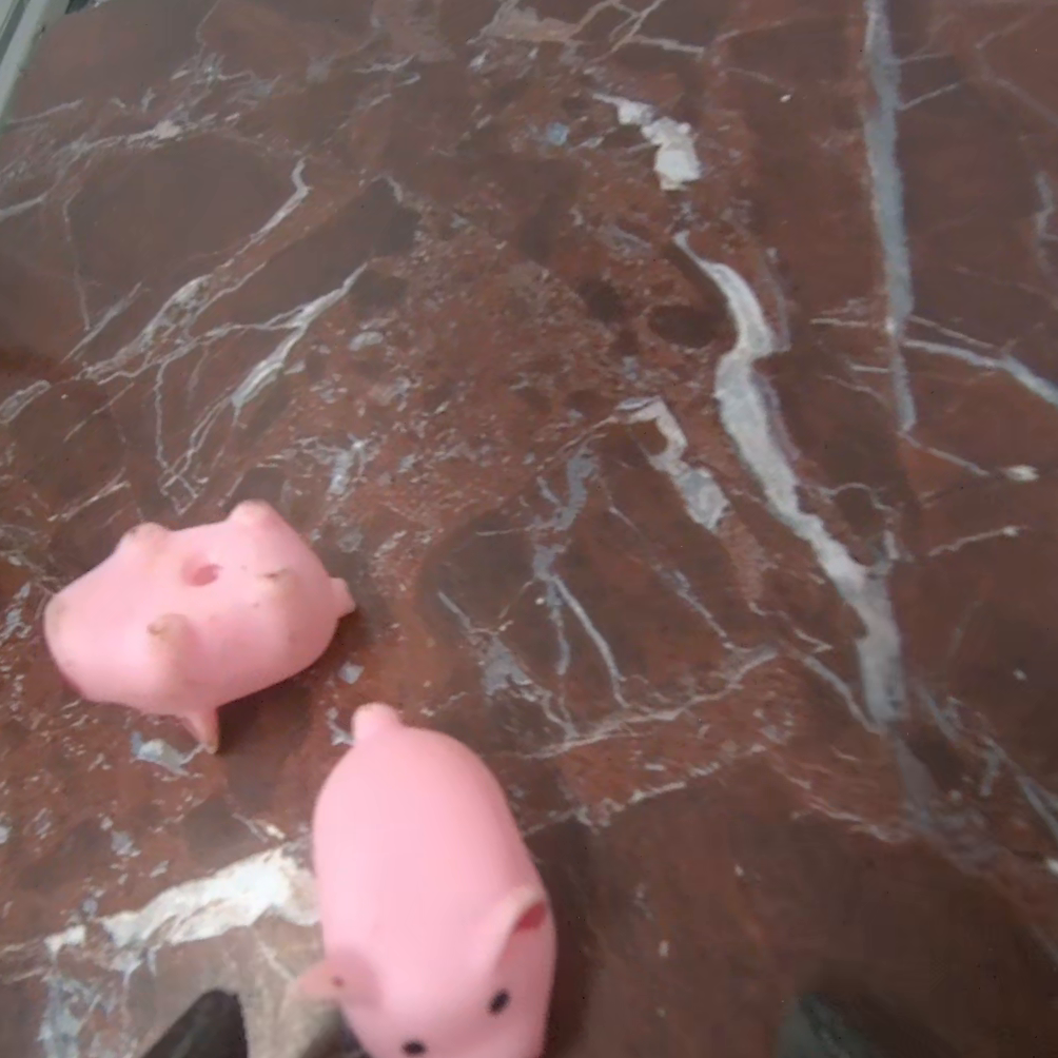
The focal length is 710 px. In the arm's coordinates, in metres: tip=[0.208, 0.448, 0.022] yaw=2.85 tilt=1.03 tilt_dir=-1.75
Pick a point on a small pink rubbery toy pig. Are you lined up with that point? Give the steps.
Small pink rubbery toy pig: pixel (433, 912)
Going straight down, the gripper lands at: (490, 1025)
Error right in the picture ≈ -0.004 m
Error up in the picture ≈ 0.011 m
Picture right, in the arm's axes = (cos(yaw), sin(yaw)) = (cos(2.85), sin(2.85)) = (-0.958, 0.287)
Picture up, in the arm's axes = (-sin(yaw), cos(yaw)) = (-0.287, -0.958)
Move = error right × picture right + error up × picture up = -0.004 × (-0.958, 0.287) + 0.011 × (-0.287, -0.958) = (0.001, -0.012) m
Goal = tip + move = (0.208, 0.448) + (0.001, -0.012) = (0.209, 0.436) m
Length of the move = √(0.001² + (-0.012)²) = 0.012 m
Lined up (within 0.02 m)? 0.012 < 0.02, so yes
